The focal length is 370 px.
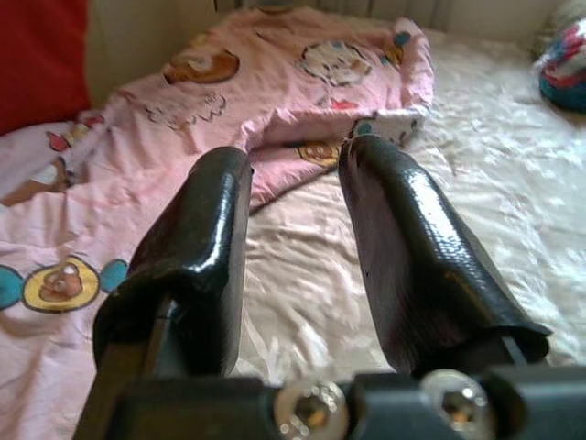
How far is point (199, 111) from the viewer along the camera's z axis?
746mm

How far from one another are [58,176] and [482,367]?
0.643 m

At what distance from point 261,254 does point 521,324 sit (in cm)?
47.1

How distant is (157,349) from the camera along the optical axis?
6.4 cm

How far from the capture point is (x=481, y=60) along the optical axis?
3.535 feet

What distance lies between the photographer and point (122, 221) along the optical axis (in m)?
0.472

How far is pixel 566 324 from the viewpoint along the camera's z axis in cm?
48.6

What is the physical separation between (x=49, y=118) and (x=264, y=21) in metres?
0.683

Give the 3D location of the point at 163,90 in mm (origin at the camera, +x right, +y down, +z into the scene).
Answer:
(-285, -285, 811)

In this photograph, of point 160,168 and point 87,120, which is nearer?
point 160,168

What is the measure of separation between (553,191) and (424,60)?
1.425 ft

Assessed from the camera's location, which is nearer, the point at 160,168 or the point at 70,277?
the point at 70,277

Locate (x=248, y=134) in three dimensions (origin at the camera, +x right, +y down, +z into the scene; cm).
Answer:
(-7.1, -13.6, 59.1)

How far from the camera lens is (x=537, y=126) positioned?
2.758ft

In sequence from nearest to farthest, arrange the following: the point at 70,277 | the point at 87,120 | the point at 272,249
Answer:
1. the point at 70,277
2. the point at 272,249
3. the point at 87,120

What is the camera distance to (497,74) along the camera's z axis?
1015 mm

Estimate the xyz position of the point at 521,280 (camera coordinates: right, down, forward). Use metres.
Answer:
(0.331, 0.087, 0.532)

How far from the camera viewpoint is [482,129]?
820 mm

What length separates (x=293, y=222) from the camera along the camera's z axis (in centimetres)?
57.5

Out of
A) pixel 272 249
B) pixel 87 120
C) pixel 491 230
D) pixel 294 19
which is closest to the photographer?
pixel 272 249

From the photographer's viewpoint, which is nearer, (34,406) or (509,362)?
(509,362)

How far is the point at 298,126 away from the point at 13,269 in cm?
46.1

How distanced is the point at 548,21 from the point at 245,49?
86.1 centimetres
